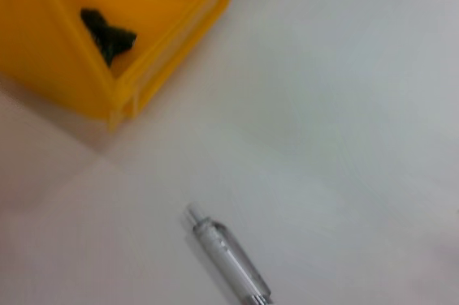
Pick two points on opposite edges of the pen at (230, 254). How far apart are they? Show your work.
Real size ≈ 1.6 cm
Edge pixels: (215, 265), (241, 247)
Apparent size = √((241 - 215)² + (265 - 247)²) = 32 px
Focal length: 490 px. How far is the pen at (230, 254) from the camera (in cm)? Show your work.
Distance = focal length × real size / apparent size = 490 × 1.6 / 32 = 24.5 cm
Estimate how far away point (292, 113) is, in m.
0.316
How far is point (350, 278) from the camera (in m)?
0.266
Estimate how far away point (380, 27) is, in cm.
37.8
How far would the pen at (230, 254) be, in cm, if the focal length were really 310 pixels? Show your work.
Distance = focal length × real size / apparent size = 310 × 1.6 / 32 = 15.5 cm
